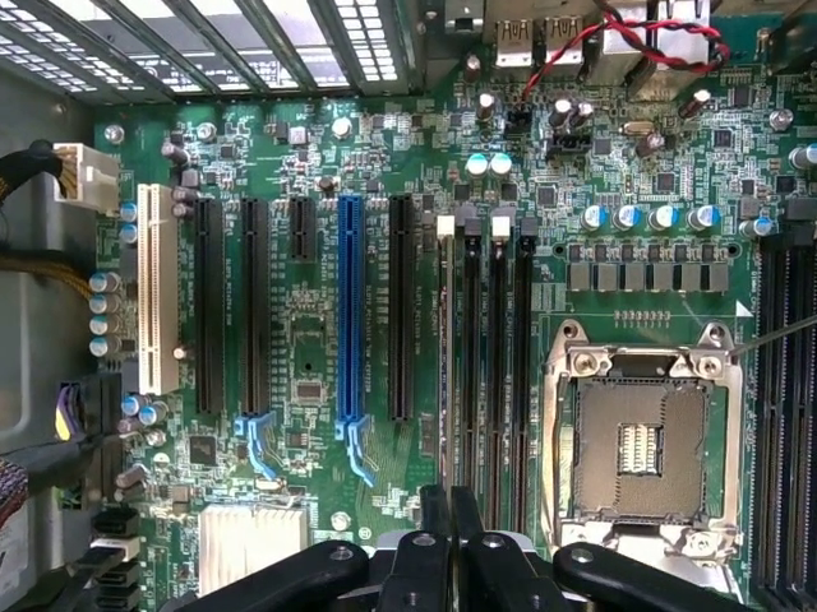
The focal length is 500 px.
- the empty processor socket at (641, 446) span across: 47 millimetres
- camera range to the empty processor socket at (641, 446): 200 millimetres
